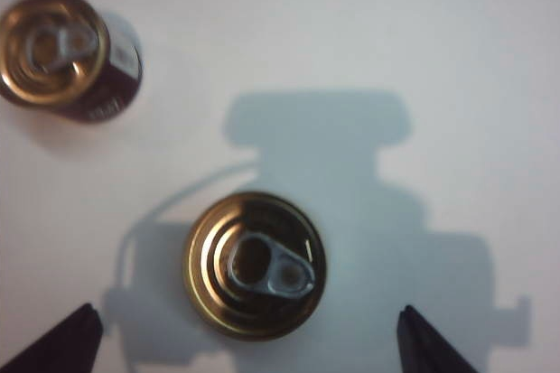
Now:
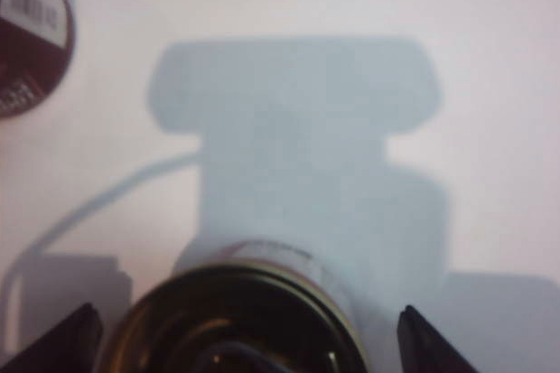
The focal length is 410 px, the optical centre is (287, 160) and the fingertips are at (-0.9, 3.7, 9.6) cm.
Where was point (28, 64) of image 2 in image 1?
[119, 88]
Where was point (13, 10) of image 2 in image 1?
[115, 59]
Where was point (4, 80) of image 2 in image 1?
[106, 97]
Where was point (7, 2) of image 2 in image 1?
[113, 55]
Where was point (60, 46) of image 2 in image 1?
[136, 78]
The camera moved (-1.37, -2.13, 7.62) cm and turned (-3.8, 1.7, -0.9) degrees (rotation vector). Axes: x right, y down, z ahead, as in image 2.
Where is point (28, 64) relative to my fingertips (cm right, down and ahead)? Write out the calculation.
Match in image 1: (119, 88)
Lens distortion: small
Without the rotation = (119, 88) rotated by (3.8, -1.7, 0.9) degrees = (103, 56)
Parallax in x = 103 - 28 = 75 px
Pixels from centre = 103 - 287 = -184 px
Depth = (focal length × move right - pixels from centre × move ahead) / parallax = (410 × (-1.37) - (-184) × 7.62) / 75 = (-561.7 - (-1402.08)) / 75 = 840.38 / 75 = 11.2 cm
Right of the camera = (x - centre x) × depth / focal length = (28 - 287) × 11.2 / 410 = -7.1 cm
Down from the camera = (y - centre y) × depth / focal length = (64 - 160) × 11.2 / 410 = -2.6 cm
Offset = (right, down, depth) - fingertips = (-7.1, -2.6, 11.2) - (-0.9, 3.7, 9.6) = (-6.2, -6.3, 1.6) cm
Between the fingers? no
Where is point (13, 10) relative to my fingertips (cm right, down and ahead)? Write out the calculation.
Match in image 1: (115, 59)
Lens distortion: small
Without the rotation = (115, 59) rotated by (3.8, -1.7, 0.9) degrees = (99, 25)
Parallax in x = 99 - 13 = 86 px
Pixels from centre = 99 - 287 = -188 px
Depth = (focal length × move right - pixels from centre × move ahead) / parallax = (410 × (-1.37) - (-188) × 7.62) / 86 = (-561.7 - (-1432.56)) / 86 = 870.86 / 86 = 10.1 cm
Right of the camera = (x - centre x) × depth / focal length = (13 - 287) × 10.1 / 410 = -6.7 cm
Down from the camera = (y - centre y) × depth / focal length = (10 - 160) × 10.1 / 410 = -3.7 cm
Offset = (right, down, depth) - fingertips = (-6.7, -3.7, 10.1) - (-0.9, 3.7, 9.6) = (-5.8, -7.4, 0.5) cm
Between the fingers? no
